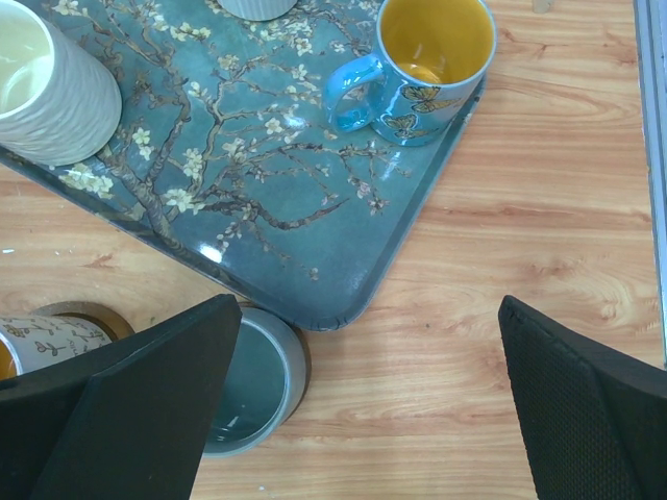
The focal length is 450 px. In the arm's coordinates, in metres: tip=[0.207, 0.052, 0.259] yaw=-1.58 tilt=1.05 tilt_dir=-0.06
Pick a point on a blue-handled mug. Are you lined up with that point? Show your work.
Blue-handled mug: pixel (396, 108)
Going straight down, the gripper lands at: (351, 321)
Offset right in the image: about 0.031 m
Offset up in the image: about 0.157 m
Image right, in the arm's axes = (cos(yaw), sin(yaw)) = (cos(-1.58), sin(-1.58)) = (-0.009, -1.000)
Image up, in the arm's axes = (-sin(yaw), cos(yaw)) = (1.000, -0.009)
Move = offset right * image right + offset up * image up = 0.031 * (-0.009, -1.000) + 0.157 * (1.000, -0.009) = (0.157, -0.032) m
Target = tip + move = (0.207, 0.052) + (0.157, -0.032) = (0.364, 0.020) m
Distance to move = sqrt(0.157^2 + (-0.032)^2) = 0.160 m
Lined up (within 0.02 m)? 0.160 >= 0.02, so no
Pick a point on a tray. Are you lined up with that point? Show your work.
Tray: pixel (279, 203)
Going straight down, the gripper lands at: (351, 321)
Offset right in the image: about -0.064 m
Offset up in the image: about 0.101 m
Image right, in the arm's axes = (cos(yaw), sin(yaw)) = (cos(-1.58), sin(-1.58)) = (-0.009, -1.000)
Image up, in the arm's axes = (-sin(yaw), cos(yaw)) = (1.000, -0.009)
Move = offset right * image right + offset up * image up = -0.064 * (-0.009, -1.000) + 0.101 * (1.000, -0.009) = (0.102, 0.063) m
Target = tip + move = (0.207, 0.052) + (0.102, 0.063) = (0.309, 0.115) m
Distance to move = sqrt(0.102^2 + 0.063^2) = 0.120 m
Lined up (within 0.02 m)? 0.120 >= 0.02, so no
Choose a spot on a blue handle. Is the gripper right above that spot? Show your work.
Blue handle: pixel (359, 72)
Going straight down, the gripper lands at: (351, 321)
Offset right in the image: about 0.000 m
Offset up in the image: about 0.167 m
Image right, in the arm's axes = (cos(yaw), sin(yaw)) = (cos(-1.58), sin(-1.58)) = (-0.009, -1.000)
Image up, in the arm's axes = (-sin(yaw), cos(yaw)) = (1.000, -0.009)
Move = offset right * image right + offset up * image up = 0.000 * (-0.009, -1.000) + 0.167 * (1.000, -0.009) = (0.167, -0.002) m
Target = tip + move = (0.207, 0.052) + (0.167, -0.002) = (0.374, 0.050) m
Distance to move = sqrt(0.167^2 + (-0.002)^2) = 0.167 m
Lined up (within 0.02 m)? 0.167 >= 0.02, so no
